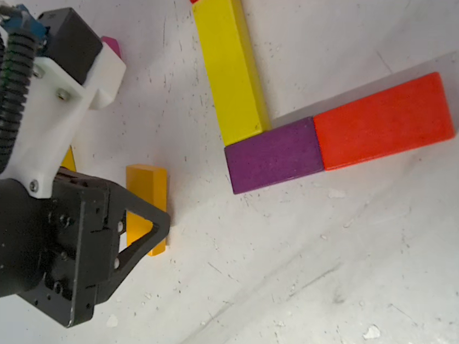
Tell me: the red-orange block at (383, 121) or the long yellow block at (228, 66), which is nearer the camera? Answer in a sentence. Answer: The red-orange block is closer to the camera.
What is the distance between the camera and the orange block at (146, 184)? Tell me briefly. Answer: About 11.0 inches.
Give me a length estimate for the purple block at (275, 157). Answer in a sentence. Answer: That's around 2.3 inches.
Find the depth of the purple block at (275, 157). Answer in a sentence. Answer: It's roughly 8.5 inches from the lens.
